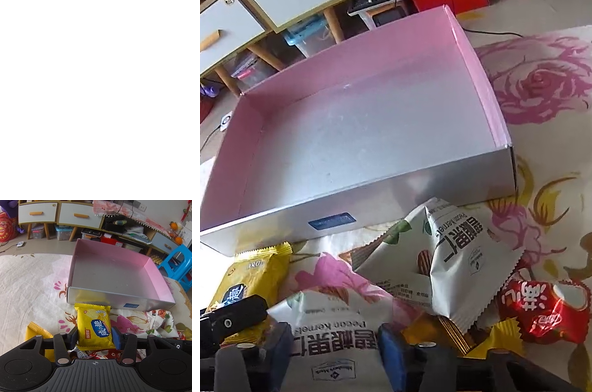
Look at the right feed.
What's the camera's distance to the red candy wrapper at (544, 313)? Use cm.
It's roughly 13.3 cm from the lens.

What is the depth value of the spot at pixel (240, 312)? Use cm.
14.1 cm or so.

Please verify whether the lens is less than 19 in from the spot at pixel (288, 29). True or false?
false

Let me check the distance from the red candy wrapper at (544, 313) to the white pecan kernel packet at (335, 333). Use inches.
approx 3.6 in

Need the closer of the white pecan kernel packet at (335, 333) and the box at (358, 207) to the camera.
The white pecan kernel packet is nearer the lens.

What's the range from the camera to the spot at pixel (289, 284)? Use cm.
Roughly 23.0 cm.

